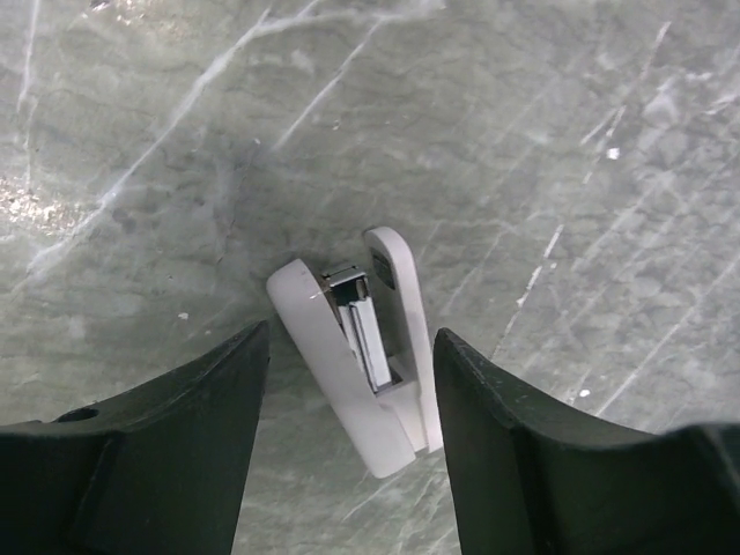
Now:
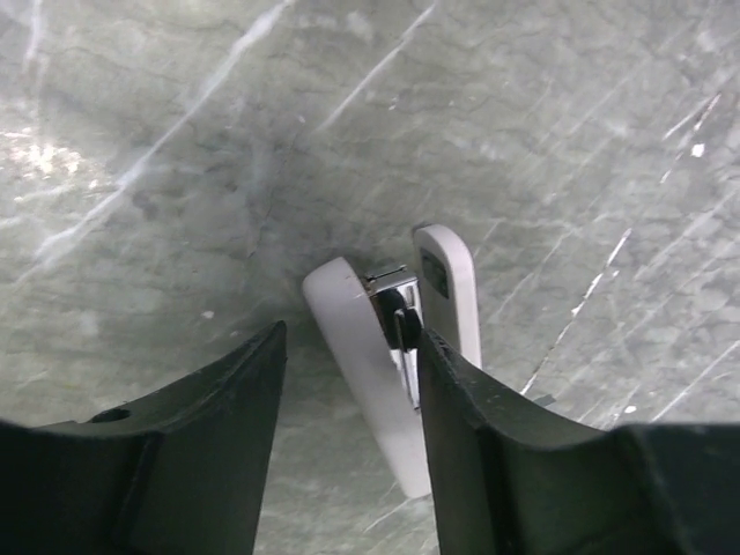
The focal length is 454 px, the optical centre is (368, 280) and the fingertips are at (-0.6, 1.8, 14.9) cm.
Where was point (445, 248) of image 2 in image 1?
[388, 245]
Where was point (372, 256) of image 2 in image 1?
[328, 257]
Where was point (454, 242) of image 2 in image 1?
[396, 240]
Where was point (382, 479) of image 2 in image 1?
[355, 467]
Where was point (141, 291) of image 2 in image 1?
[123, 297]
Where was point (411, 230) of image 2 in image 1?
[361, 233]
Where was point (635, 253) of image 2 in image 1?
[569, 247]
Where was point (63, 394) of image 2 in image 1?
[54, 394]
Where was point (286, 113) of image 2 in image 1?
[243, 137]
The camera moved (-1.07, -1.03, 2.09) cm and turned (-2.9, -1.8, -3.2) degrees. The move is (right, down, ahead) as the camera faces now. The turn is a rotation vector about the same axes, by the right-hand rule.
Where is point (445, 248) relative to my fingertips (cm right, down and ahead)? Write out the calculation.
Match in image 1: (388, 245)
Lens distortion: small
Corrected for the turn = (388, 245) rotated by (2.9, 1.8, 3.2) degrees = (405, 223)
Shift in x = 405 - 445 = -40 px
Pixels from centre = 405 - 368 = 37 px
Depth = (focal length × move right - pixels from centre × move ahead) / shift = (454 × (-1.07) - 37 × 2.09) / (-40) = (-485.78 - 77.33) / (-40) = -563.11 / (-40) = 14.1 cm
Right of the camera = (x - centre x) × depth / focal length = (445 - 368) × 14.1 / 454 = 2.4 cm
Down from the camera = (y - centre y) × depth / focal length = (248 - 280) × 14.1 / 454 = -1.0 cm
From the fingertips = (right, down, depth) - fingertips = (2.4, -1.0, 14.1) - (-0.6, 1.8, 14.9) = (3.0, -2.8, -0.8) cm
Between the fingers? no
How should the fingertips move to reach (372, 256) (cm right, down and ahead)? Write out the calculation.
Match in image 1: (328, 257)
Lens distortion: small
Corrected for the turn = (328, 257) rotated by (2.9, 1.8, 3.2) degrees = (344, 232)
Shift in x = 344 - 372 = -28 px
Pixels from centre = 344 - 368 = -24 px
Depth = (focal length × move right - pixels from centre × move ahead) / shift = (454 × (-1.07) - (-24) × 2.09) / (-28) = (-485.78 - (-50.16)) / (-28) = -435.62 / (-28) = 15.6 cm
Right of the camera = (x - centre x) × depth / focal length = (372 - 368) × 15.6 / 454 = 0.1 cm
Down from the camera = (y - centre y) × depth / focal length = (256 - 280) × 15.6 / 454 = -0.8 cm
From the fingertips = (right, down, depth) - fingertips = (0.1, -0.8, 15.6) - (-0.6, 1.8, 14.9) = (0.7, -2.6, 0.7) cm
Between the fingers? no
